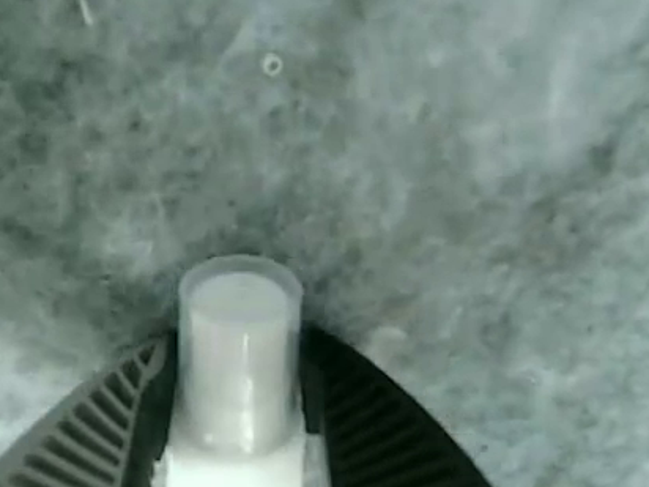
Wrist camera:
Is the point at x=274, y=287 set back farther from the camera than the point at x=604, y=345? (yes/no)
no
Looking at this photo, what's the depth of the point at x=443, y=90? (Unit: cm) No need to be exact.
11 cm
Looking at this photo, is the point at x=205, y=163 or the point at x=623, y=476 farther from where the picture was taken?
the point at x=623, y=476
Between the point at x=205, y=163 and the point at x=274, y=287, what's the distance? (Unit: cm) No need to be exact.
2 cm
